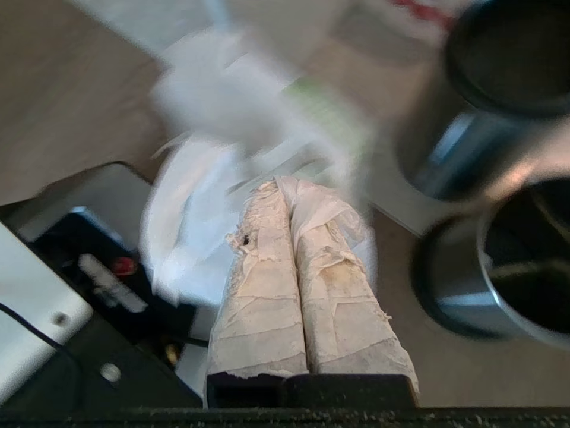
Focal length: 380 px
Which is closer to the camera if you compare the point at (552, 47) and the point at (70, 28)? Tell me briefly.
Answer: That's the point at (552, 47).
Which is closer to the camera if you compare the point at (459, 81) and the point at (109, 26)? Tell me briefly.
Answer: That's the point at (459, 81).
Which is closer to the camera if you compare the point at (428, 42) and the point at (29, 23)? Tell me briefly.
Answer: That's the point at (428, 42).
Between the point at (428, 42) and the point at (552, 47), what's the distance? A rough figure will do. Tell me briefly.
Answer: Just about 0.31 m.
